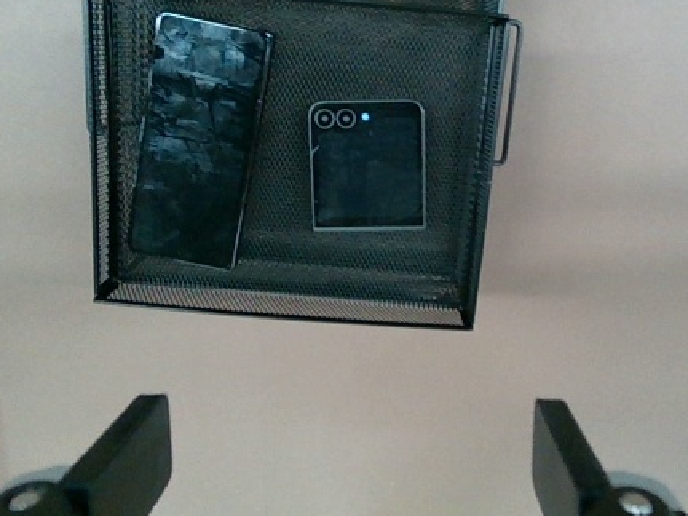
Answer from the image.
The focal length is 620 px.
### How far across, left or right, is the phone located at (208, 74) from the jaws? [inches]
Approximately 4.4 in left.

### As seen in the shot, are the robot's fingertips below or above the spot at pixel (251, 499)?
The robot's fingertips appear above the spot at pixel (251, 499) in the shot.

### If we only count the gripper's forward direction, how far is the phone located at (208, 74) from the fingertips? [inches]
It's 10.1 in.

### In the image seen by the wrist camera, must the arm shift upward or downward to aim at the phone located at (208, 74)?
It has to go up to point at the phone located at (208, 74).

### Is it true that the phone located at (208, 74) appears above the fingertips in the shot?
Yes.

